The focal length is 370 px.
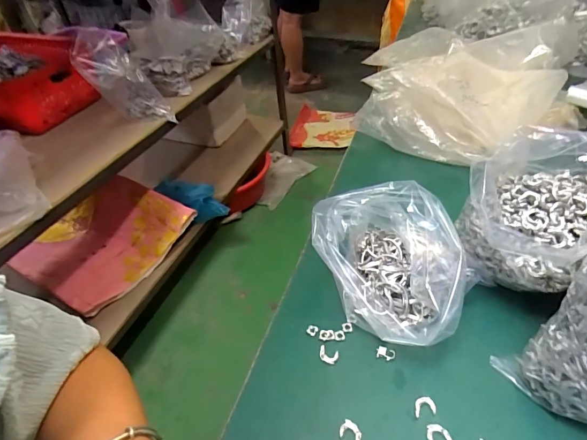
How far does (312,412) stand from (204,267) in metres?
1.101

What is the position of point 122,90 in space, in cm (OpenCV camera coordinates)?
(-41.4, -31.5, 93.2)

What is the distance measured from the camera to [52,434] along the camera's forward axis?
0.915 feet

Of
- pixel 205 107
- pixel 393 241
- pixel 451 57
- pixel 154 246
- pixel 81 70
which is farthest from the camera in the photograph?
pixel 205 107

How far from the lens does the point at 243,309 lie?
1270 mm

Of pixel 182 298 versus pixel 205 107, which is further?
pixel 205 107

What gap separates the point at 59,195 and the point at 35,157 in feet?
0.515

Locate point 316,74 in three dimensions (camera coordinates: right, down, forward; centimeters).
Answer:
(14.0, -87.6, 222.3)

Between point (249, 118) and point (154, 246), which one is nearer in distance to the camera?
point (154, 246)

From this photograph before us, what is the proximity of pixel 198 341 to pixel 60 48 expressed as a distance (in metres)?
0.908

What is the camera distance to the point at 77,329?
0.320 m

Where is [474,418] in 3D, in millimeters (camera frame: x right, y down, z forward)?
(150, 165, 299)

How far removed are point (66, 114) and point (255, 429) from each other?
0.905m

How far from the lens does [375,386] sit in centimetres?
32.2

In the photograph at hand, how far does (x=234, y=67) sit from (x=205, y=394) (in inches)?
39.51

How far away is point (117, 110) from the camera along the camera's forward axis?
952mm

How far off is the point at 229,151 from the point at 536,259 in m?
1.303

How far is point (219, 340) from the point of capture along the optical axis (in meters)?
1.202

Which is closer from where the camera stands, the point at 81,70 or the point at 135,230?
the point at 81,70

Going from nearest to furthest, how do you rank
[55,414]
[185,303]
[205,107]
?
[55,414], [185,303], [205,107]

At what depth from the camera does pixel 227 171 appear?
1430 millimetres

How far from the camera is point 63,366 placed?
0.299 meters

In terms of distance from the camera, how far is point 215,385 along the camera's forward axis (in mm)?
1123
